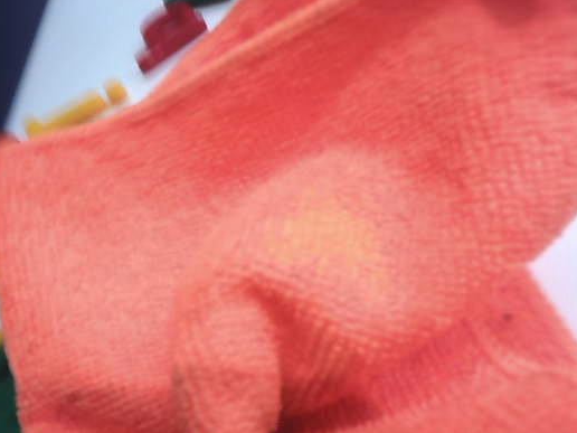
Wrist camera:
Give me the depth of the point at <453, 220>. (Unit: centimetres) Roughly 11 centimetres.
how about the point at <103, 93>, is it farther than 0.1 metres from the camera Yes.
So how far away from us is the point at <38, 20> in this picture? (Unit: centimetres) Roughly 24 centimetres.
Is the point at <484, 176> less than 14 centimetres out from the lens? Yes.
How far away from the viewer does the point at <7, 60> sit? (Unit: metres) Roughly 0.21 metres.
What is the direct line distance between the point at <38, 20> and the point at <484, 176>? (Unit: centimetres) Roughly 22 centimetres.
